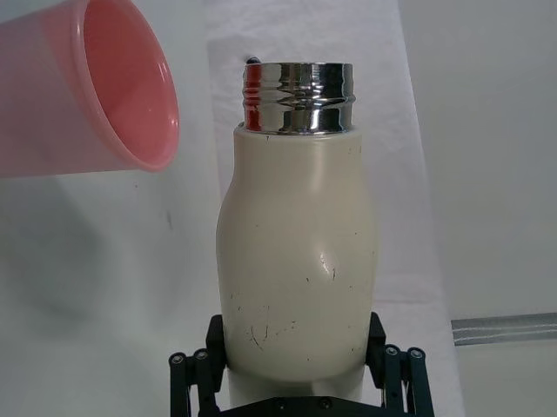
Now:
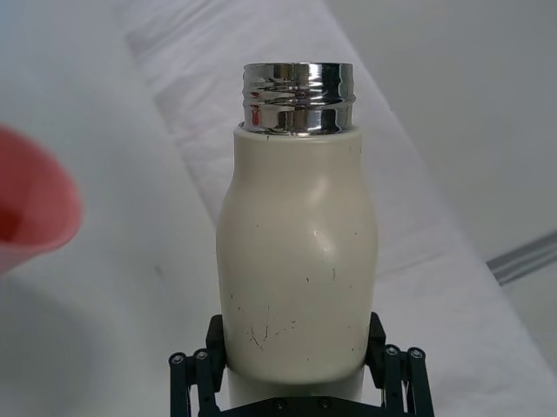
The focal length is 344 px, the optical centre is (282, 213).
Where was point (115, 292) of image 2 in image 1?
[131, 228]
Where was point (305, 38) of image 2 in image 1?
[372, 53]
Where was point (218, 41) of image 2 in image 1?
[289, 17]
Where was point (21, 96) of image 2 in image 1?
out of view
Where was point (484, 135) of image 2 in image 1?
[481, 207]
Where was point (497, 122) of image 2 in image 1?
[496, 200]
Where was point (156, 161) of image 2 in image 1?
[192, 108]
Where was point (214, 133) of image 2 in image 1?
hidden
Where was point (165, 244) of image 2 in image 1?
[180, 196]
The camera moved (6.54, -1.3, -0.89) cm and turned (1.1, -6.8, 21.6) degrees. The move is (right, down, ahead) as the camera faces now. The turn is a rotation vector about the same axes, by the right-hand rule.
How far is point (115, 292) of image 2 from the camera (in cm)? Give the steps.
In image 1: (131, 228)
Lens distortion: small
Without the rotation = (131, 228) rotated by (-1.1, 6.8, -21.6) degrees = (193, 279)
Shift in x = 193 - 115 = 78 px
Pixels from centre = 193 - 282 = -89 px
Depth = (focal length * move right - pixels from centre * move ahead) / shift = (344 * 6.54 - (-89) * (-0.89)) / 78 = (2249.76 - 79.21) / 78 = 2170.55 / 78 = 27.8 cm
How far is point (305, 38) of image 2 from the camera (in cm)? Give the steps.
In image 1: (372, 53)
Lens distortion: small
Without the rotation = (372, 53) rotated by (-1.1, 6.8, -21.6) degrees = (349, 27)
Shift in x = 349 - 305 = 44 px
Pixels from centre = 349 - 282 = 67 px
Depth = (focal length * move right - pixels from centre * move ahead) / shift = (344 * 6.54 - 67 * (-0.89)) / 44 = (2249.76 - (-59.63)) / 44 = 2309.39 / 44 = 52.5 cm
